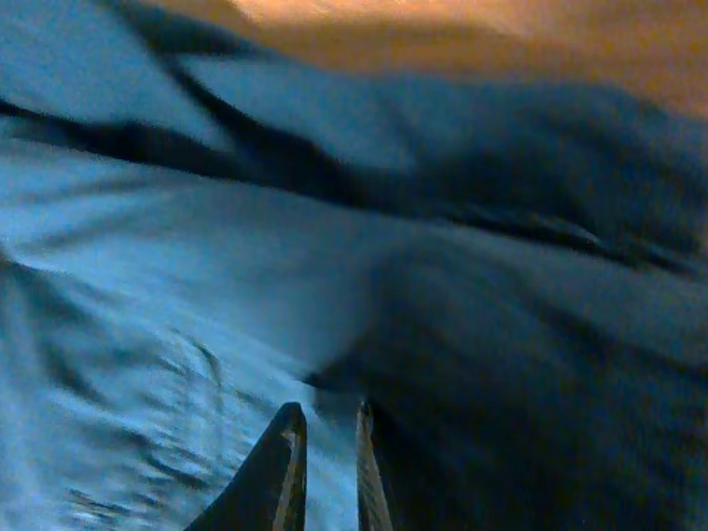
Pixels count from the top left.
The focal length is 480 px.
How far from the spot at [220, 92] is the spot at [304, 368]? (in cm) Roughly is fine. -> 7
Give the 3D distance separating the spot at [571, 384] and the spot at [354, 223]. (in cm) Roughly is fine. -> 6
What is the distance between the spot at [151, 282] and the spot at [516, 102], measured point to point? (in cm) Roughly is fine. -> 10
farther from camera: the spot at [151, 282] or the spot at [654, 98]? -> spot at [151, 282]
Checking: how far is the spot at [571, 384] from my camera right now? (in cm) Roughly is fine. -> 10
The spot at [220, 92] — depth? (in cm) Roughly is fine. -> 12
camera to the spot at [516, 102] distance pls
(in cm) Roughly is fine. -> 10
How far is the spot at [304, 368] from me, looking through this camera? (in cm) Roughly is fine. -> 12
